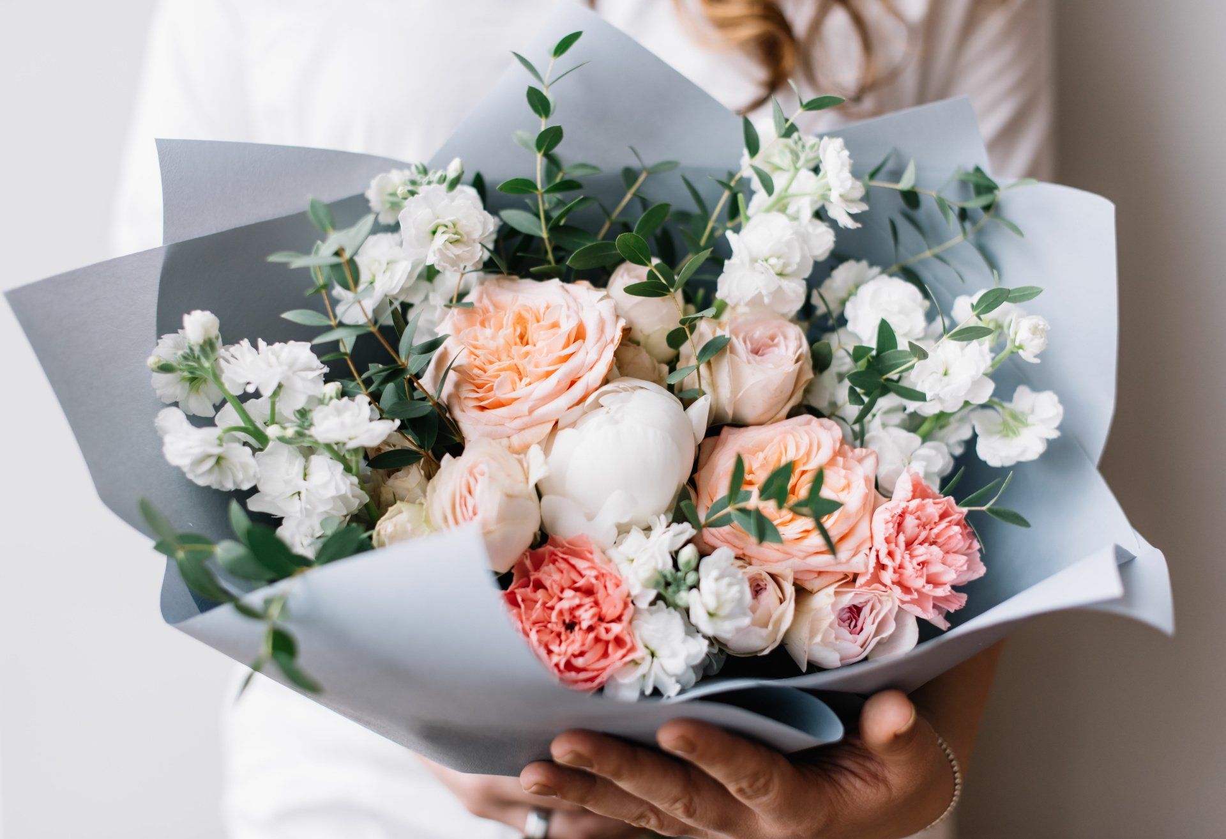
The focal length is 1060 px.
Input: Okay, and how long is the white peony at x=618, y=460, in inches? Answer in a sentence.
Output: At full length, the white peony at x=618, y=460 measures close to 3.3 in.
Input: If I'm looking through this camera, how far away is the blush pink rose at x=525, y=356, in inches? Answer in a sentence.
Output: The estimated depth of the blush pink rose at x=525, y=356 from the camera is 17.7 in.
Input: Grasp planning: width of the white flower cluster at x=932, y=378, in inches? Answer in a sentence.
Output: To fit around the white flower cluster at x=932, y=378, the fingers should spread 5.1 in.
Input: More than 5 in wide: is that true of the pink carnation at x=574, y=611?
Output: no
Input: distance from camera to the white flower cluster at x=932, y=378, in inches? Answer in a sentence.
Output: The camera's distance to the white flower cluster at x=932, y=378 comes out to 18.7 in.
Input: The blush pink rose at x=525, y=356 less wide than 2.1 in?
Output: no
